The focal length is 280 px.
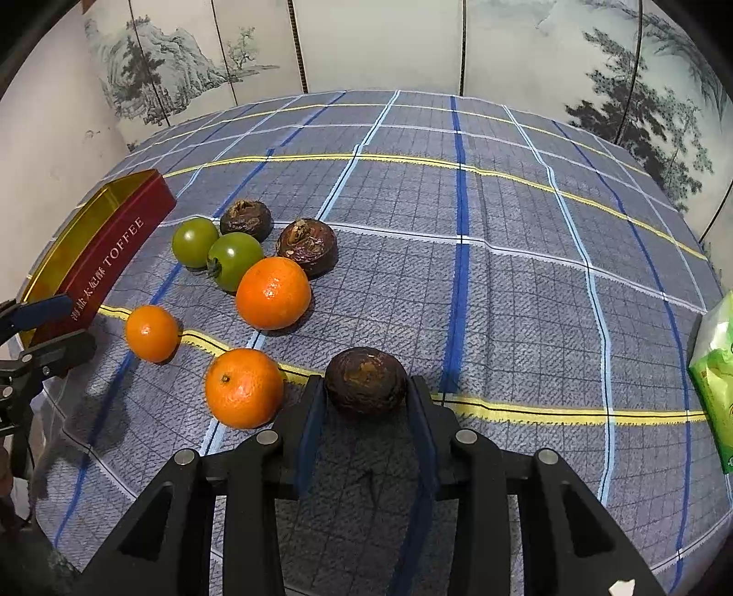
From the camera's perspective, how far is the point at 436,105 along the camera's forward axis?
1.180ft

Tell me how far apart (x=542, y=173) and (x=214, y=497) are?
0.359m

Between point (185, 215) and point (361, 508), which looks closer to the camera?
point (361, 508)

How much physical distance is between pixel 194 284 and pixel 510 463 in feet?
0.688

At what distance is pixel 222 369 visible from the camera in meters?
0.111

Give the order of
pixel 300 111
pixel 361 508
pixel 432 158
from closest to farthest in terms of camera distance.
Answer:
pixel 361 508 < pixel 432 158 < pixel 300 111

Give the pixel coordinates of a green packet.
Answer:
(715,381)

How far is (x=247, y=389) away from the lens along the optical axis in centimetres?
10.7

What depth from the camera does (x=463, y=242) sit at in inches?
6.99

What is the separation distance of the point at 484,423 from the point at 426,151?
0.859 ft

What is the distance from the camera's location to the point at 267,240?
7.66 inches

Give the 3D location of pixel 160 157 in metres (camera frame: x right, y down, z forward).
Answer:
(-0.400, -0.301, 0.381)

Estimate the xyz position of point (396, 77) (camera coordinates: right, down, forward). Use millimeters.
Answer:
(95, -700, 627)

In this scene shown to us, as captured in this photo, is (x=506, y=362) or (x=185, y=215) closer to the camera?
(x=506, y=362)

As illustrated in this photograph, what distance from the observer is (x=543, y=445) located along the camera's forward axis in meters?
0.104

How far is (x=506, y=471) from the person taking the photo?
0.063 metres

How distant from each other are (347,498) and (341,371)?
0.189 feet

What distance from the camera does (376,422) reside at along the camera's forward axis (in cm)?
12.1
